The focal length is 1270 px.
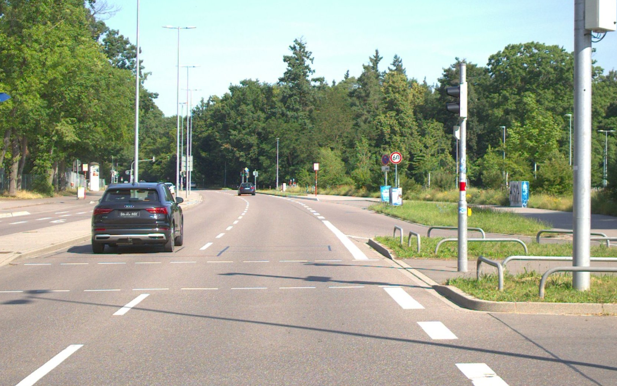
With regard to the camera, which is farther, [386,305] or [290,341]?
[386,305]

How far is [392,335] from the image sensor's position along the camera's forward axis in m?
12.4

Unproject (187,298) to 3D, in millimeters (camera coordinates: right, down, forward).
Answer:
(-1572, 1366, 16574)

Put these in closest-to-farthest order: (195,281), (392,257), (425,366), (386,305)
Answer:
(425,366)
(386,305)
(195,281)
(392,257)

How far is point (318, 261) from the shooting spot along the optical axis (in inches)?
968

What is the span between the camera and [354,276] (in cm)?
2034

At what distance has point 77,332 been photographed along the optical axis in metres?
12.8

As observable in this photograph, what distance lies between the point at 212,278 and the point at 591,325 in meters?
8.33

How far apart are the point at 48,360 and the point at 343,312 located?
464 centimetres

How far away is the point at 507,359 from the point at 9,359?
426 cm

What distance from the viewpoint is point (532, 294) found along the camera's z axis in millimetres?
15390

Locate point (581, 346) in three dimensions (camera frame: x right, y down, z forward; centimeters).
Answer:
(248, 138, 1157)

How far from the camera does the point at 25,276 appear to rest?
70.6 ft

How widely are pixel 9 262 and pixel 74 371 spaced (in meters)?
15.1

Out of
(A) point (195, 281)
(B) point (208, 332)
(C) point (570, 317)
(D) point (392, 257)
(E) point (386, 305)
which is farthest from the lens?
(D) point (392, 257)

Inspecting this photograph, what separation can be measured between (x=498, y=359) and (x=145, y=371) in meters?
2.98

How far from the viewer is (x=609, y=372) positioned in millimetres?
10031

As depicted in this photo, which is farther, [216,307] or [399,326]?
[216,307]

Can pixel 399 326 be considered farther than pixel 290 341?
Yes

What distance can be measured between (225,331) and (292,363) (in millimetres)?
2376

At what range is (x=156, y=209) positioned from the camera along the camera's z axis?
27109 mm

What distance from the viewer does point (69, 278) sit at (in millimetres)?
20736

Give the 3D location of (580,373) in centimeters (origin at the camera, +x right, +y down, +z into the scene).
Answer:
(212, 139, 992)
